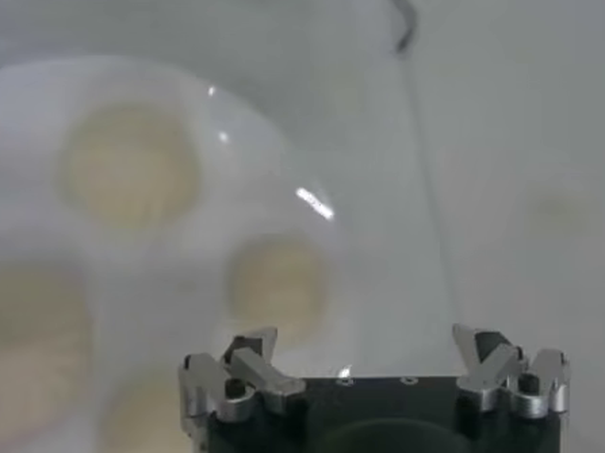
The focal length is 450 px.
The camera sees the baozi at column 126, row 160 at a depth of thirty-one centimetres.
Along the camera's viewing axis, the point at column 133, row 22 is thirty-four centimetres out.
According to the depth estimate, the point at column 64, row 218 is twenty-eight centimetres from the camera.
